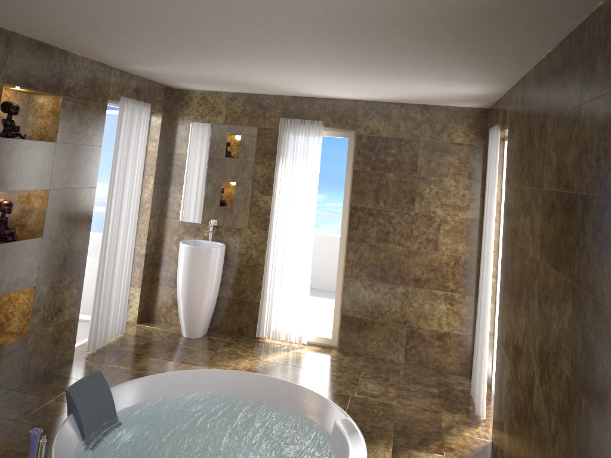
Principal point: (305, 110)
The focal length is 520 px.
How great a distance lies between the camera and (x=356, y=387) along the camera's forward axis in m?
4.28

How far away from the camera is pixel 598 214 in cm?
182

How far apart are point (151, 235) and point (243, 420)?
252 centimetres

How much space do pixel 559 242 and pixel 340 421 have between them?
192 cm

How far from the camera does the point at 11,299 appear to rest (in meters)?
3.87

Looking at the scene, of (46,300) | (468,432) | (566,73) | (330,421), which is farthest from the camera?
(46,300)

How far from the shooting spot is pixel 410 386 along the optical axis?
4.41m

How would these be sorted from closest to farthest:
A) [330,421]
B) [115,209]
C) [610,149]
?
[610,149] < [330,421] < [115,209]

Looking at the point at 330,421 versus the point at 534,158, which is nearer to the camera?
the point at 534,158

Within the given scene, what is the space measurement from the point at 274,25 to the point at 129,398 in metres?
2.70

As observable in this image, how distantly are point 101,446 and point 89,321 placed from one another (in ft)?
8.68

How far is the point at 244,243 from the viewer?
5374 millimetres

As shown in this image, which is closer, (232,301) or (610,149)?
(610,149)

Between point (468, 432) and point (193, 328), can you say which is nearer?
point (468, 432)

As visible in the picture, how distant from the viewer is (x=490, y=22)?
90.2 inches

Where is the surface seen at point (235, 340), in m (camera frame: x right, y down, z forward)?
(-0.69, 2.28, 5.10)

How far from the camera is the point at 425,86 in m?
4.12

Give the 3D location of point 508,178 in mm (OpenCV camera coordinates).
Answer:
(1446, 487, 3680)

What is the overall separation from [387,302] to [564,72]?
3.34 meters

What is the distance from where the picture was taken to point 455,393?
4.34 meters

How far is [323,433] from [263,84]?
9.30ft

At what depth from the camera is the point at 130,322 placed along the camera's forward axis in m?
5.32

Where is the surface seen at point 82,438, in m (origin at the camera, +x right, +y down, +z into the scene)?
(-1.30, 1.92, 3.01)
